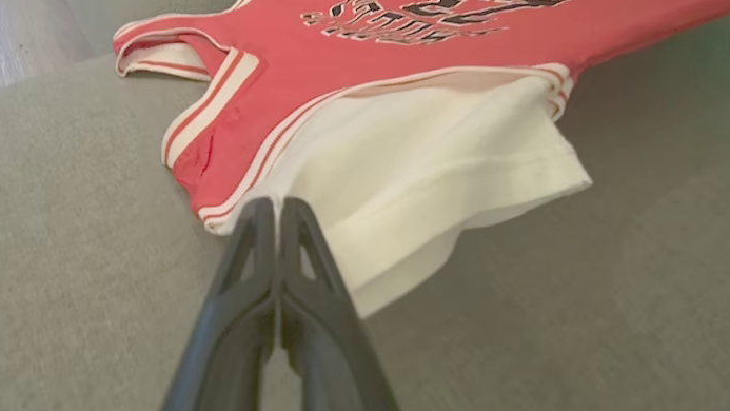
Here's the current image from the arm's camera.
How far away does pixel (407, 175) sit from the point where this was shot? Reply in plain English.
The range from the camera to pixel (407, 175) is 15.4 centimetres.
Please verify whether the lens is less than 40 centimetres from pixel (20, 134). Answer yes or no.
yes
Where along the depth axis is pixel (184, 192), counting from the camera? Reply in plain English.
The range from the camera to pixel (184, 192) is 24.6 centimetres.
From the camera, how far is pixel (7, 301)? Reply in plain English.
The camera sees pixel (7, 301) at a depth of 19.8 centimetres.
